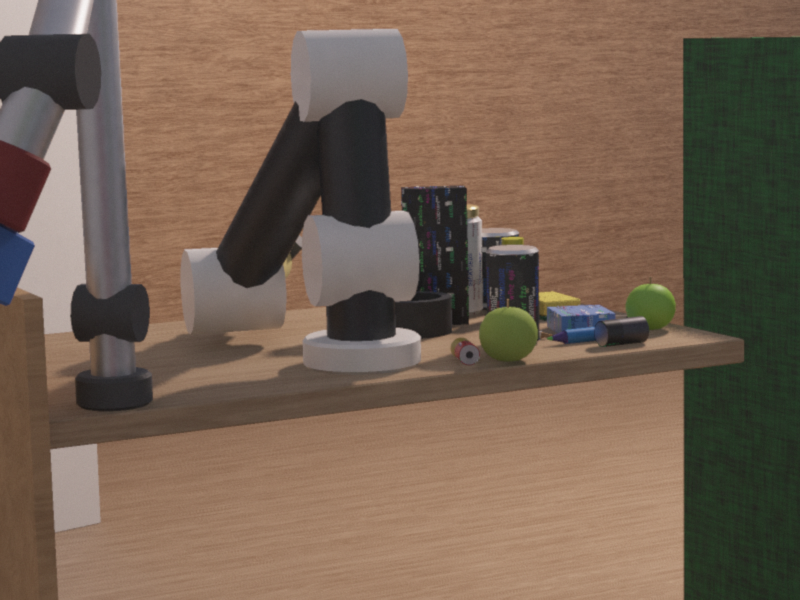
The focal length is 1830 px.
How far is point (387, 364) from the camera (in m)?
2.126
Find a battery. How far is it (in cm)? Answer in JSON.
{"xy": [465, 351], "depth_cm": 216.3}
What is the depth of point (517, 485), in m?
4.492
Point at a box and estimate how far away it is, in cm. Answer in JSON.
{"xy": [441, 242], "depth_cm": 245.0}
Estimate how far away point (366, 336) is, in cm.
214.5
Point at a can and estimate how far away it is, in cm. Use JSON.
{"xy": [513, 279], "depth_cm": 226.6}
